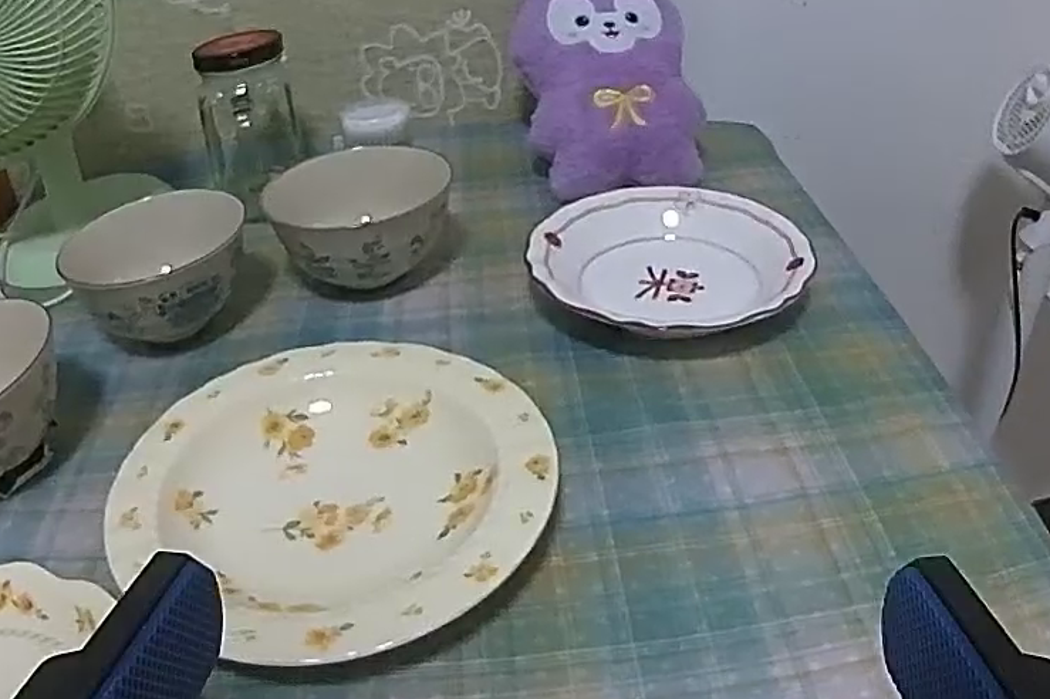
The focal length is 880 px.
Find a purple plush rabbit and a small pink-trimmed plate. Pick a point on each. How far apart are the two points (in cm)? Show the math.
Purple plush rabbit: at (598, 37), depth ≈ 64.3 cm
Small pink-trimmed plate: at (645, 262), depth ≈ 56.9 cm
Gap in the image plane ≈ 17.9 cm
Depth gap = 64.3 - 56.9 = 7.4 cm
Distance = √(gap in the image plane² + depth gap²) = √(17.9² + 7.4²) = 19.4 cm
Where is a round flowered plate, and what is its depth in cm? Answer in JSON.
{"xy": [354, 492], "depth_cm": 40.2}
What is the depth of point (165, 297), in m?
0.470
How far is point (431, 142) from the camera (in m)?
0.758
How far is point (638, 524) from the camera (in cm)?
38.6
